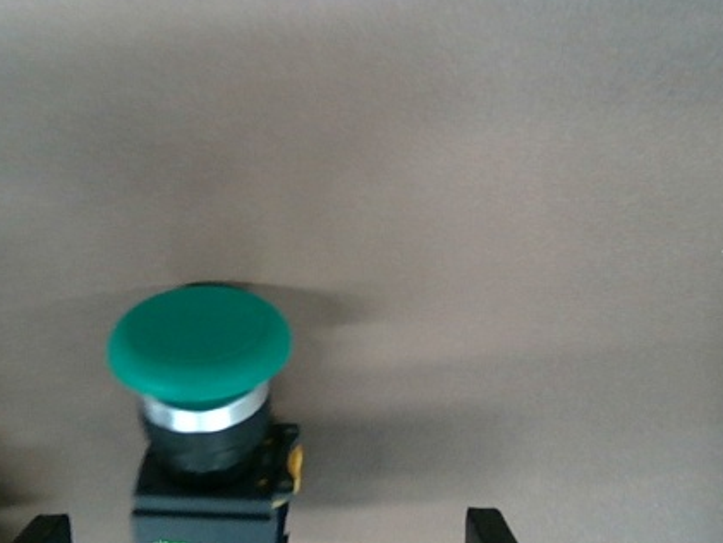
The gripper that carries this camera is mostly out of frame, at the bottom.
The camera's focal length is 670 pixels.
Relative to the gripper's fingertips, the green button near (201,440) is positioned 0.014 m to the left, 0.028 m up and 0.020 m back.
